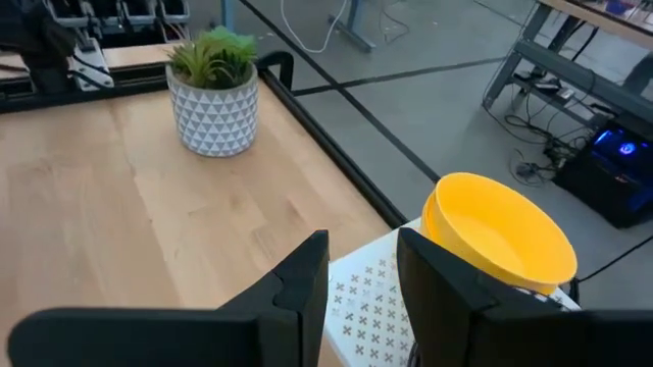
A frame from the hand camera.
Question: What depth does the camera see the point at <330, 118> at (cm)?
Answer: 213.5 centimeters

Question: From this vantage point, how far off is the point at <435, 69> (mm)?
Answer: 2940 millimeters

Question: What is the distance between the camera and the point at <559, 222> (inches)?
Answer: 72.9 inches

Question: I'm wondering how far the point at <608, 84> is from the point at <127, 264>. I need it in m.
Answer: 2.565 meters

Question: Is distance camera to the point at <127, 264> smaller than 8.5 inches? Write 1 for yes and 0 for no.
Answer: 0

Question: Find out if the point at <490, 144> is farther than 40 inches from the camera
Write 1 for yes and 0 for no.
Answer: 1

